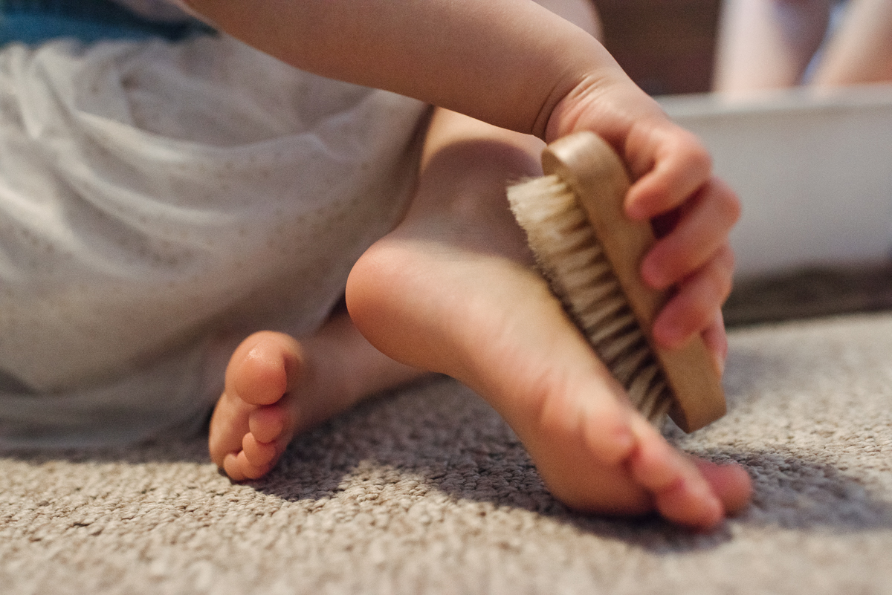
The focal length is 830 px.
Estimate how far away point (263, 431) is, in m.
0.283
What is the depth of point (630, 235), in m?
0.225
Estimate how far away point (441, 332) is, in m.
0.245
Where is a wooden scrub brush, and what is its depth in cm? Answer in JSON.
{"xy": [612, 278], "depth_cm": 23.8}
